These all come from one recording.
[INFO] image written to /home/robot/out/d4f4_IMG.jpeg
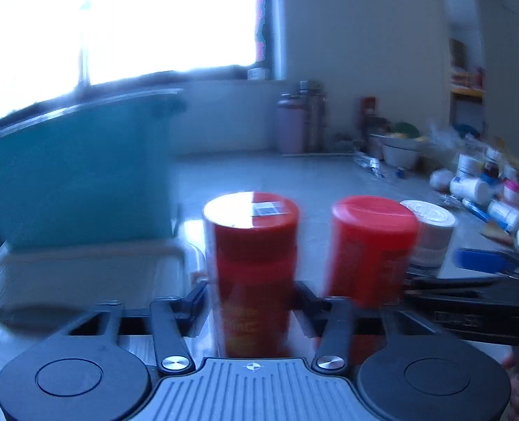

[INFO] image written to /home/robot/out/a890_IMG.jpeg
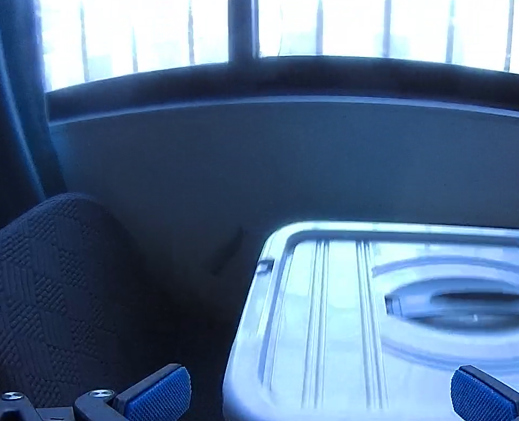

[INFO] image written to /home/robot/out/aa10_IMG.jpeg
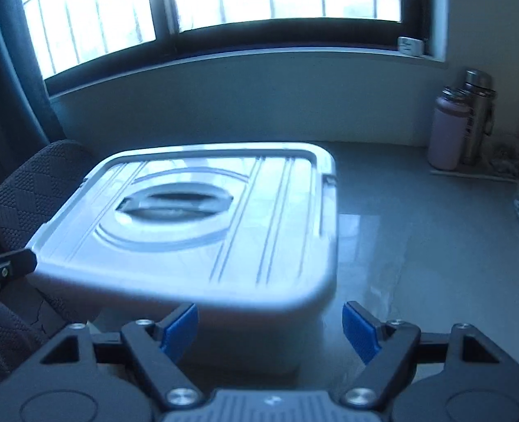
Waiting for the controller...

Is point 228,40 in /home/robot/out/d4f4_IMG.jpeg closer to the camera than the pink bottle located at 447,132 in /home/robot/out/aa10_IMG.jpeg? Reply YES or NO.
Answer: NO.
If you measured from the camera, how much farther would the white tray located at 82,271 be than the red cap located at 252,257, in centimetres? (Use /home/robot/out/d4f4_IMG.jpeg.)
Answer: 11.5 cm.
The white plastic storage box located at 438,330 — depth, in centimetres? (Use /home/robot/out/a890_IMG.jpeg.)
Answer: 25.0 cm.
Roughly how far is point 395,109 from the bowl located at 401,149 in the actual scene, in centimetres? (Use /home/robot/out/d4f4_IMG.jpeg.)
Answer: 38.5 cm.
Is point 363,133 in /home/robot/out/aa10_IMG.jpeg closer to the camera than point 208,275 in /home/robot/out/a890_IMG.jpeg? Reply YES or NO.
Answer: YES.
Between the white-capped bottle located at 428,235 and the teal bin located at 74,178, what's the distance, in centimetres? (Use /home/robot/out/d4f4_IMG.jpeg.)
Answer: 31.7 cm.
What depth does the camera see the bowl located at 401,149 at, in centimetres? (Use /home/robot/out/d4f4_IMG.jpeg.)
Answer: 62.7 cm.
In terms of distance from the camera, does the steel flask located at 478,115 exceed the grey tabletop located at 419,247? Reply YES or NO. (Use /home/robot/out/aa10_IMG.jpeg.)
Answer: YES.
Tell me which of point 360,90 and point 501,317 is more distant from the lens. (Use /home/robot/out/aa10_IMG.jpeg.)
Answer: Point 360,90.
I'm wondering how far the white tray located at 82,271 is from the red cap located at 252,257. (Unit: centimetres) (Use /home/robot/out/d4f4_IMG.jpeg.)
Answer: 21.5 cm.
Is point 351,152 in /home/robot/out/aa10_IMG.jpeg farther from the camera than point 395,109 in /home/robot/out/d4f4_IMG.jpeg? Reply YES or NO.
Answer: NO.
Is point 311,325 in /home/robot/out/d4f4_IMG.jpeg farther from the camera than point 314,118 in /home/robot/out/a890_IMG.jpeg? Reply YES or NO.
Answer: NO.
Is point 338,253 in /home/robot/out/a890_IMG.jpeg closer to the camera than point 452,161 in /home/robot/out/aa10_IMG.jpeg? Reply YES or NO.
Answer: YES.
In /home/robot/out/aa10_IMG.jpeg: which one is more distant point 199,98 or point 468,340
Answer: Point 199,98.
